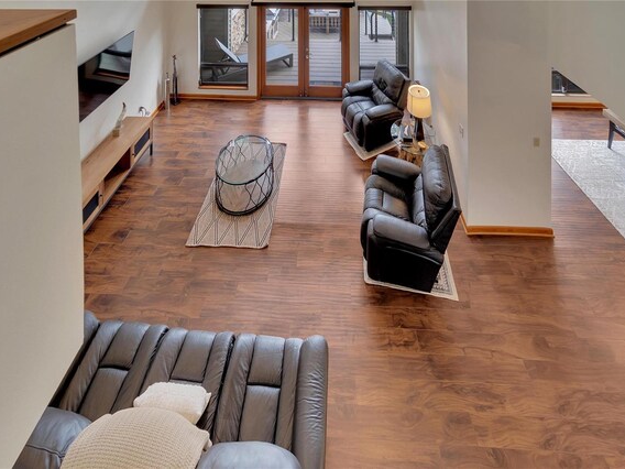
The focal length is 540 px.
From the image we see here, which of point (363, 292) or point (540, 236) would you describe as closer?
point (363, 292)

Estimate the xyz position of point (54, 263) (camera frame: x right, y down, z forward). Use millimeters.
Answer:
(-486, 55, 1024)

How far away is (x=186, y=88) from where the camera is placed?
10.5 metres

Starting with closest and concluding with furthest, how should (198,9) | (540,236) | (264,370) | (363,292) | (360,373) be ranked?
(264,370)
(360,373)
(363,292)
(540,236)
(198,9)

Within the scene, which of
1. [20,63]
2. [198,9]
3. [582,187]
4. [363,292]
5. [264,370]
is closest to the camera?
[20,63]

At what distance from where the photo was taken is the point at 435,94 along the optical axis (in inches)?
310

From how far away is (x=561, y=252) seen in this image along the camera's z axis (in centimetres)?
557

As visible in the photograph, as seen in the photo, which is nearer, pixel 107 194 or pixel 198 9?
pixel 107 194

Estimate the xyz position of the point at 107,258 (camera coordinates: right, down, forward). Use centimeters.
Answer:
(-209, 24, 552)

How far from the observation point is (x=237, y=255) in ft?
18.4

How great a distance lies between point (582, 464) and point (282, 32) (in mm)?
9204

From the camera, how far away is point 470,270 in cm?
532

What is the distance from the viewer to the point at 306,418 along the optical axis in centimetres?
276

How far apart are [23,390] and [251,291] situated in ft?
13.5

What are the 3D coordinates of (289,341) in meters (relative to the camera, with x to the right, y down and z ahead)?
(-0.14, 0.66, 3.30)

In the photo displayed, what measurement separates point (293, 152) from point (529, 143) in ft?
11.8

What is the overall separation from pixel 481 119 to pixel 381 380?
312 cm

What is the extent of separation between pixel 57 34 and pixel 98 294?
4312 millimetres

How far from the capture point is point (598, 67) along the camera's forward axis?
4045 mm

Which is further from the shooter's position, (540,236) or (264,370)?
(540,236)

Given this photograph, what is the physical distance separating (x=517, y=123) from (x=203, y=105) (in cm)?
640

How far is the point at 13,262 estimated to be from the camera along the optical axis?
0.88 metres

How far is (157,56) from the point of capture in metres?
9.51
